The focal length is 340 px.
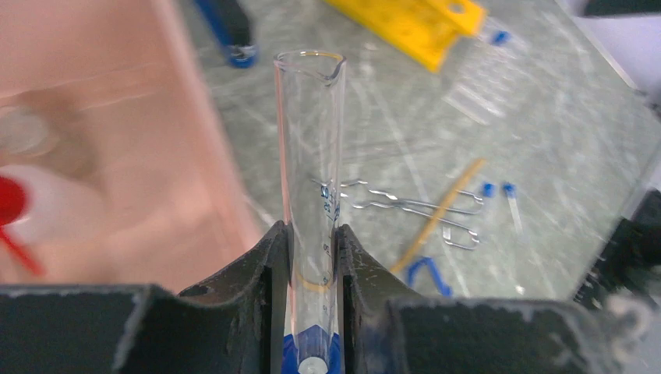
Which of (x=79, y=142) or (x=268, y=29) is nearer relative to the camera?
(x=79, y=142)

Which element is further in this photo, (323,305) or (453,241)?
(453,241)

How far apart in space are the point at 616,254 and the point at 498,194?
0.216 m

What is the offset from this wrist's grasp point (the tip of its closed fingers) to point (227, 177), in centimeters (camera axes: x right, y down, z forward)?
(-6.5, -2.6, 8.7)

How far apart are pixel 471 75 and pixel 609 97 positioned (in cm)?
26.9

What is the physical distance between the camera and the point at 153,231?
348 mm

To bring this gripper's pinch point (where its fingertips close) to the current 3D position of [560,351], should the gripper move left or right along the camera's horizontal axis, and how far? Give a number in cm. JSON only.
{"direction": "right", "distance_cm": 2.8}

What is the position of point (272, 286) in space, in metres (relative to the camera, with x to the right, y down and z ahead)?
(-0.016, 0.028, 0.095)

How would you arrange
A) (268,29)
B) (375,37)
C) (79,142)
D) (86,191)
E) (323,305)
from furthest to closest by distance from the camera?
(375,37) > (268,29) > (79,142) > (86,191) > (323,305)

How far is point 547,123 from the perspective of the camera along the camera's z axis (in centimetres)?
51.2

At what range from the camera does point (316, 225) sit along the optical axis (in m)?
0.136

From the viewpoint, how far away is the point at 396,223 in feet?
1.384

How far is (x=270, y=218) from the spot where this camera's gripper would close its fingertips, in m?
0.242

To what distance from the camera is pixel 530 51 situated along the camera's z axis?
525 millimetres

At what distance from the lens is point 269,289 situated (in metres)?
0.091

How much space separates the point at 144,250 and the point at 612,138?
69.7 cm

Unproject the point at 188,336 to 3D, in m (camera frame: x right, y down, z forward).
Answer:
(-0.020, 0.021, 0.047)

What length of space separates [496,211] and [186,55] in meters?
0.421

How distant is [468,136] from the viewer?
470 mm

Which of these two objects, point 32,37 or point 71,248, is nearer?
point 32,37

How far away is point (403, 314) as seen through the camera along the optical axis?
0.123 ft

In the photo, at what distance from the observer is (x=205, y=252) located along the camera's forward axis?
0.357 metres

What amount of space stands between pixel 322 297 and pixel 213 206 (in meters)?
0.258

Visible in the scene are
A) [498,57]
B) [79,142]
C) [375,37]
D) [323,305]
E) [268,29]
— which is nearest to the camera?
[323,305]

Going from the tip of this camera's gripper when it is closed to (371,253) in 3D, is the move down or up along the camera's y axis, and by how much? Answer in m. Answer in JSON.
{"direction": "down", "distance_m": 0.061}

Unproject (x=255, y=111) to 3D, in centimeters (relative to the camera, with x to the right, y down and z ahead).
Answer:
(-8.8, -9.1, 39.8)

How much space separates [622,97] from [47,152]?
0.791m
